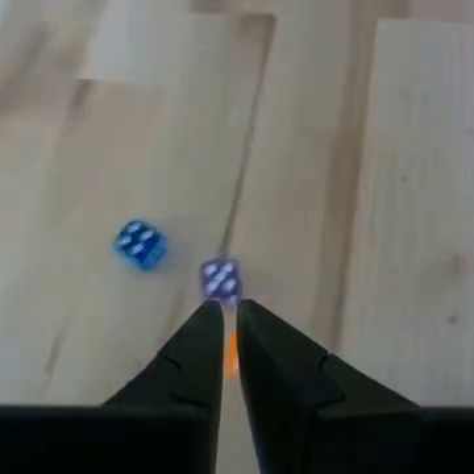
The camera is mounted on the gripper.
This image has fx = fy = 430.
### To pan the camera from the blue die @ 140,241 toward the tiny purple die @ 219,270, which way should it turn, left or right?
right

### After a horizontal mirror of the image, is the blue die @ 140,241 found to the right or left of the tiny purple die @ 219,270?
right

